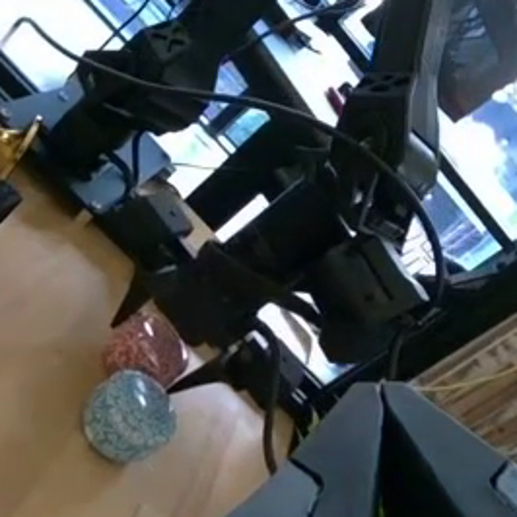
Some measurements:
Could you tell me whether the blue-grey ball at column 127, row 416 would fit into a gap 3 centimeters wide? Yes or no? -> No
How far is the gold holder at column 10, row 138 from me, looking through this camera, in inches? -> ~20.9 inches
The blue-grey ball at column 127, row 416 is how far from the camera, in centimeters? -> ~43.0 centimeters
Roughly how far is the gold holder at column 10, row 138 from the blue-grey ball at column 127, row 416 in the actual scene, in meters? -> ~0.272 meters
